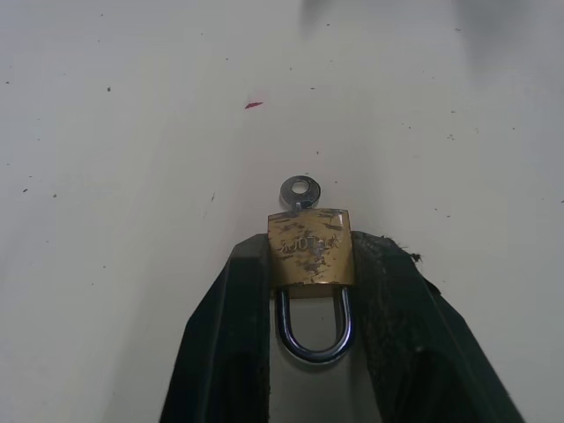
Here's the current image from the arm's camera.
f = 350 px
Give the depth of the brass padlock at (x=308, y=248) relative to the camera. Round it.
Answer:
Around 9 centimeters.
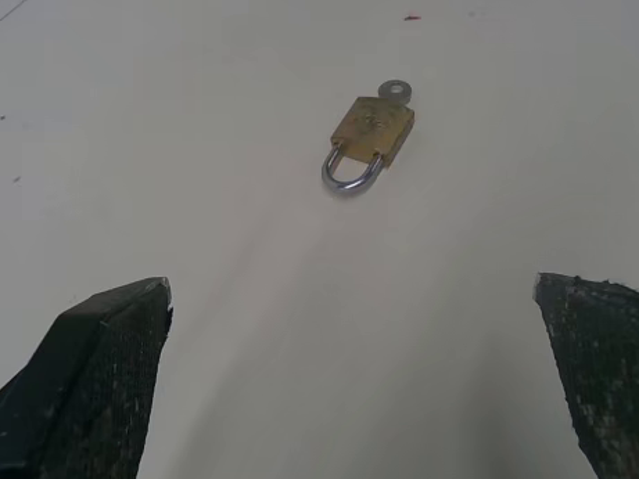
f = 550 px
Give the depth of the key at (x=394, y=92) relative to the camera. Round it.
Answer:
Around 22 centimeters.
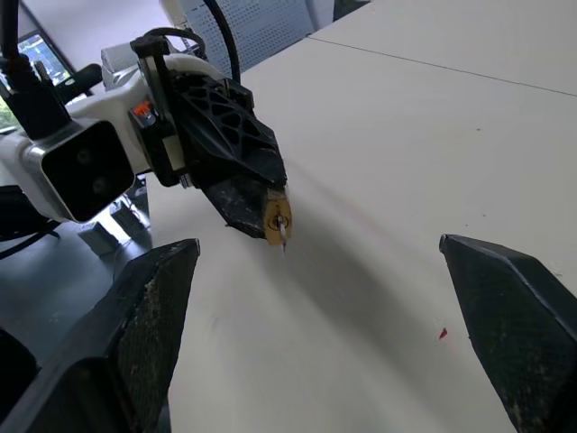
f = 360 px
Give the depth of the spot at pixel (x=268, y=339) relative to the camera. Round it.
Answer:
Around 23 centimeters.
